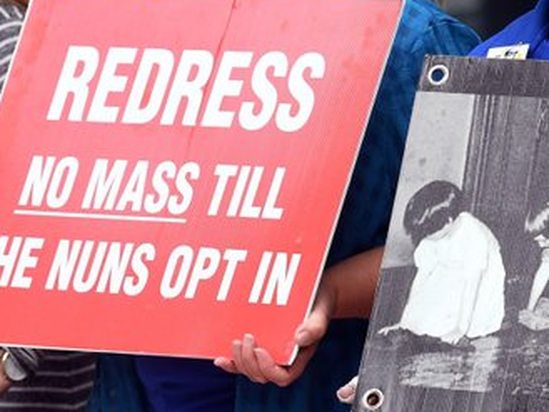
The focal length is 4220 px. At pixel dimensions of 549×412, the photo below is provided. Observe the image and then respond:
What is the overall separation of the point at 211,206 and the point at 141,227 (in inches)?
5.2

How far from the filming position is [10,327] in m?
6.17

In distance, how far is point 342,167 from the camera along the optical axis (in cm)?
586

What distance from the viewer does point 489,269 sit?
529 cm

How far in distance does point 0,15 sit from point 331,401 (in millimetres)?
1348

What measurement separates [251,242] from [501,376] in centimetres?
76

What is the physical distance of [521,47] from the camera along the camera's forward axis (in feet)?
18.5

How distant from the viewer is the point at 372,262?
5.92 meters

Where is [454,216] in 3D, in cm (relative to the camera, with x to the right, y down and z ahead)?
(23, 1, 535)

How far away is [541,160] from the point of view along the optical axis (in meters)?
5.30

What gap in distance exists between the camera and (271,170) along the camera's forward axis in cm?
595

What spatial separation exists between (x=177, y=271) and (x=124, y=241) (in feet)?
0.49

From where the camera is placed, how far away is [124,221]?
20.1 ft

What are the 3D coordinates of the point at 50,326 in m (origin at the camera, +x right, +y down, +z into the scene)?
(-0.32, 0.17, 6.11)

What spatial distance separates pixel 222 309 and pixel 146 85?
54 cm

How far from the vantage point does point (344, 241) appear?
6.16m

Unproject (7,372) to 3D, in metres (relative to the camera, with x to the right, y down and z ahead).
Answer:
(-0.43, 0.27, 6.82)

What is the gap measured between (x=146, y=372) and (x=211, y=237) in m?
0.43
